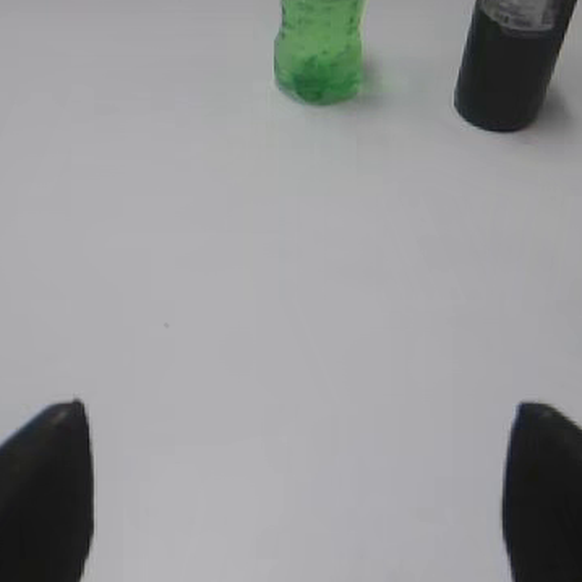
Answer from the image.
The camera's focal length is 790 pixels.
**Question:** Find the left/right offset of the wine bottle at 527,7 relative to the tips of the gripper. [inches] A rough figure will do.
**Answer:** 5 in right.

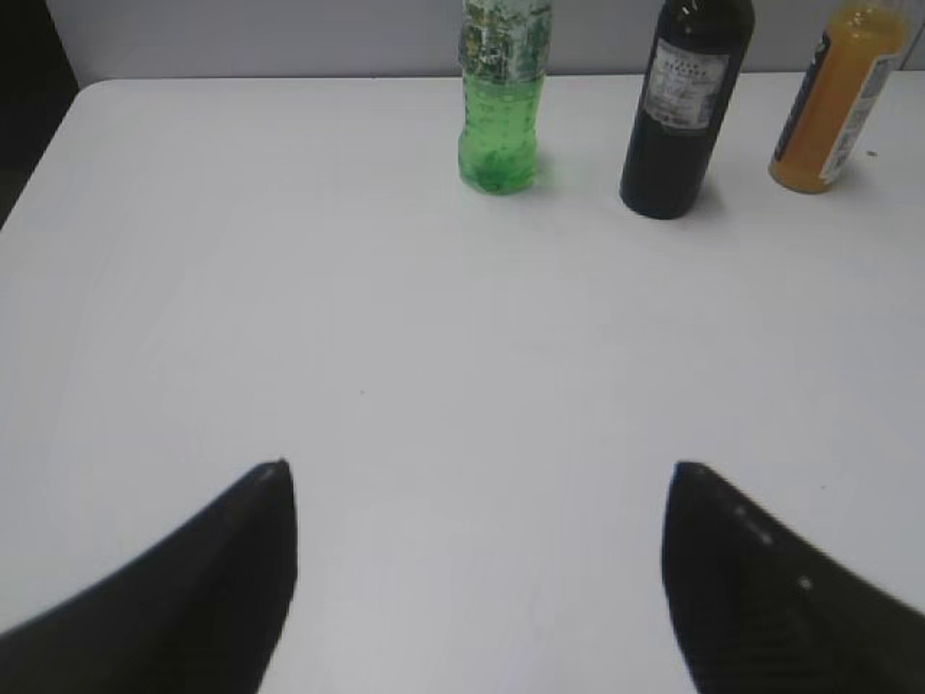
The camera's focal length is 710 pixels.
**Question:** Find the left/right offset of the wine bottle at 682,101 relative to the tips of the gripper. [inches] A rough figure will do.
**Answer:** 5 in right.

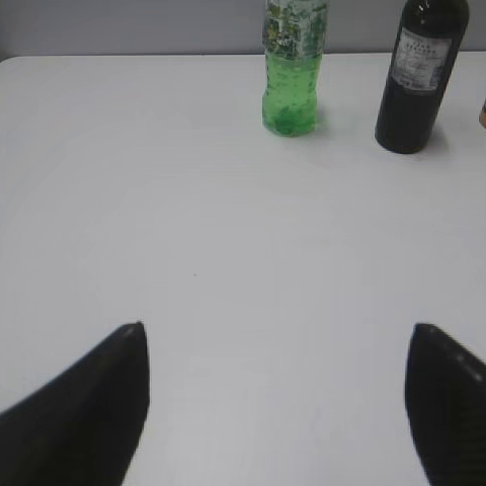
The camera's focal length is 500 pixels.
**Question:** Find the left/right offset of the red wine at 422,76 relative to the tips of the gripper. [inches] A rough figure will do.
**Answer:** 5 in right.

